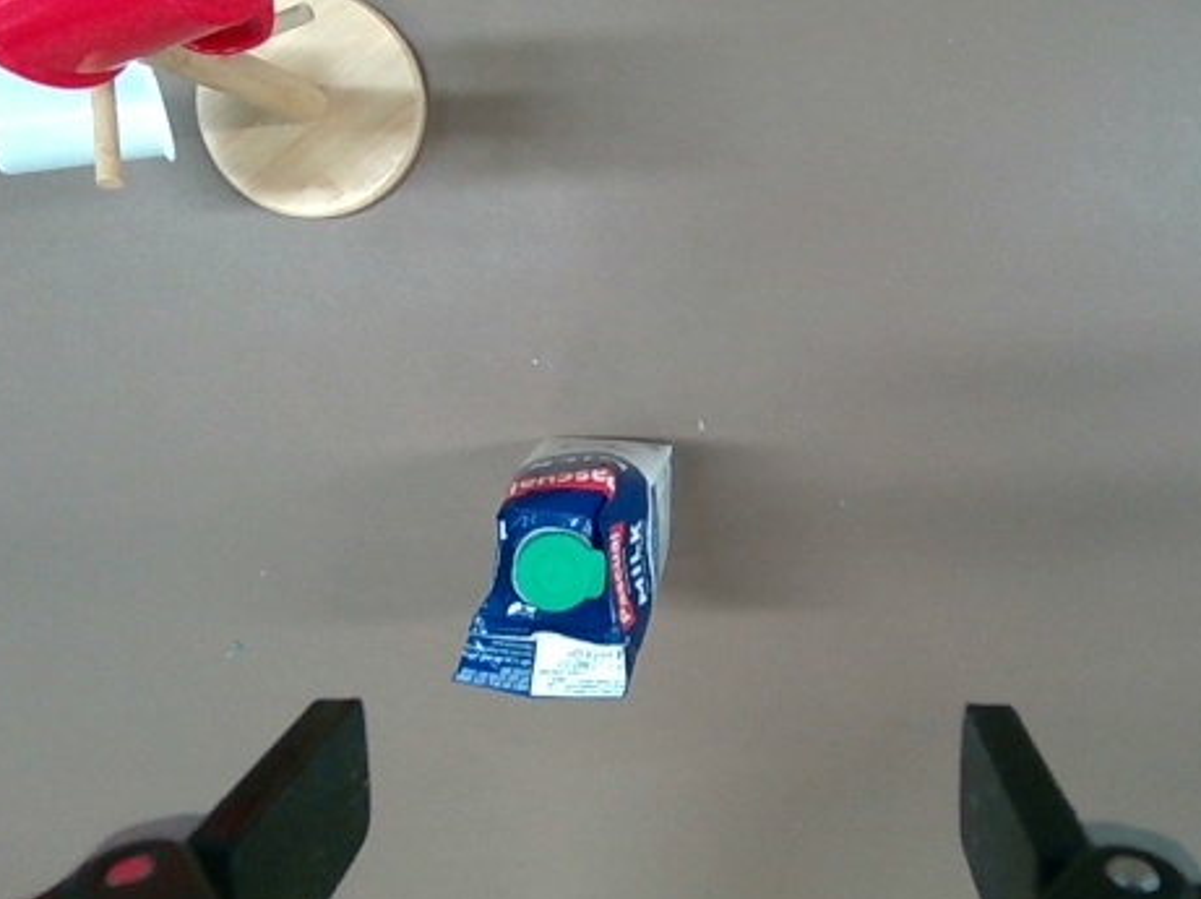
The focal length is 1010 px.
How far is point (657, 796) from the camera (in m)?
0.615
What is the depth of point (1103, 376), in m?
0.587
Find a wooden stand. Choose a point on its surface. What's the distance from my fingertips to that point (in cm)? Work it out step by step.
Where the fingertips would meet: pixel (663, 765), depth ≈ 16.4 cm
Wooden stand: pixel (334, 162), depth ≈ 55.9 cm
Ahead = object depth - fingertip depth = 55.9 - 16.4 = 39.5 cm
Right of the fingertips ≈ -20.8 cm
Down from the fingertips ≈ -18.5 cm
Straight-line distance = sqrt(ahead^2 + right^2 + down^2) = sqrt(39.5^2 + (-20.8)^2 + (-18.5)^2) = 48.3 cm
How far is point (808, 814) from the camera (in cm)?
61.7
